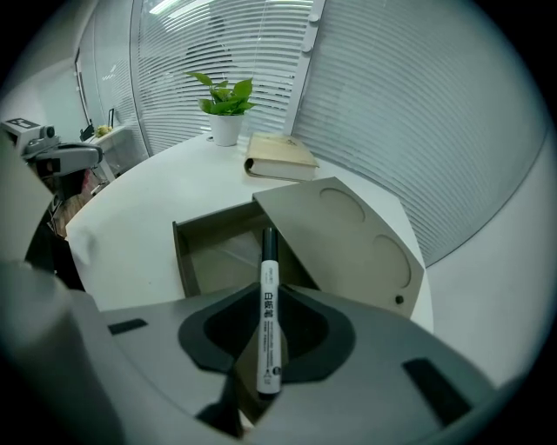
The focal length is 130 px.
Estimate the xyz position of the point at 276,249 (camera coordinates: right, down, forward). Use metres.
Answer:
(0.001, 0.028, 0.133)

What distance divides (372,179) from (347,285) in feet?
1.572

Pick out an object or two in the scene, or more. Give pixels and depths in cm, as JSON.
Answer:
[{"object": "white marker", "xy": [268, 291], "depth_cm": 10.9}]

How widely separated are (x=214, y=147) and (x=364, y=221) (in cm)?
43.7

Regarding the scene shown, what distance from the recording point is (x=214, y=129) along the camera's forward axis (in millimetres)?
325

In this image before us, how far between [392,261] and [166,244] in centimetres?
31.4

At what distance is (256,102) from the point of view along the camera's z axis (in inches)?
14.58

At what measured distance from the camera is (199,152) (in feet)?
1.066

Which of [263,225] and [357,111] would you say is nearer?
[263,225]

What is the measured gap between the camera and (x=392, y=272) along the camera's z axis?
0.130 metres

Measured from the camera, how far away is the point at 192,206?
200 mm

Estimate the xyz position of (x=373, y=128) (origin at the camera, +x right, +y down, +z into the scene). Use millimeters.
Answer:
(311, -297, 304)

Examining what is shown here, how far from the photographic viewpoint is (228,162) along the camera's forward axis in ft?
1.009

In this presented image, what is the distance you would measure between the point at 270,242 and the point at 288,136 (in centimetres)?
40.0

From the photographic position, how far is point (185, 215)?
0.186m

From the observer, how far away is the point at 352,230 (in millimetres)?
163

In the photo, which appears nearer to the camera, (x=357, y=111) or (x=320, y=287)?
(x=320, y=287)

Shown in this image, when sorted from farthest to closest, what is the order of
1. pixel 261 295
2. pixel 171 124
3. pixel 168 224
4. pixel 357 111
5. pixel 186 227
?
pixel 171 124 > pixel 357 111 > pixel 168 224 > pixel 186 227 > pixel 261 295
